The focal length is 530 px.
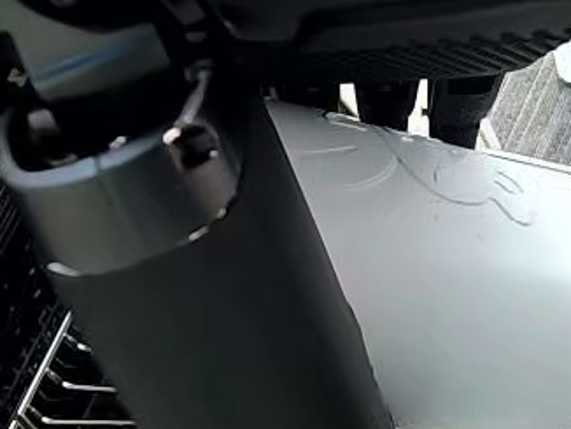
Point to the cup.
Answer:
[491,282]

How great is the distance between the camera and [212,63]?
0.06 m

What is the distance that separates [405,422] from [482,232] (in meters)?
0.04

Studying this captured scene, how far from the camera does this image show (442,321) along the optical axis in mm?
99

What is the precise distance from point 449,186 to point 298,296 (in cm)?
5.2

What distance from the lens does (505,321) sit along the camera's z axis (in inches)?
4.02

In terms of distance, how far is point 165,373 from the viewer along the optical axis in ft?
0.22

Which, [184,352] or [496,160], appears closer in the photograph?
[184,352]

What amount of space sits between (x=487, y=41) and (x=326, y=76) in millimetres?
22

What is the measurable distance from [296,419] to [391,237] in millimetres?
39

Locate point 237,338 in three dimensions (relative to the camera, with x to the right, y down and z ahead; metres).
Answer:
(-0.006, 0.015, 0.066)

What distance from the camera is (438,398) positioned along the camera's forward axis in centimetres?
10.1

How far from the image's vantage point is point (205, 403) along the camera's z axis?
2.78 inches

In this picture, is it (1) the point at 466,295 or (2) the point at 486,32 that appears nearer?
(2) the point at 486,32

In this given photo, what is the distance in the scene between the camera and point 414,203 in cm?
10.3

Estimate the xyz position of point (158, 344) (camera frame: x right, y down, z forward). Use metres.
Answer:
(-0.016, 0.016, 0.066)

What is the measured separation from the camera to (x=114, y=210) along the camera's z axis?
0.191 ft
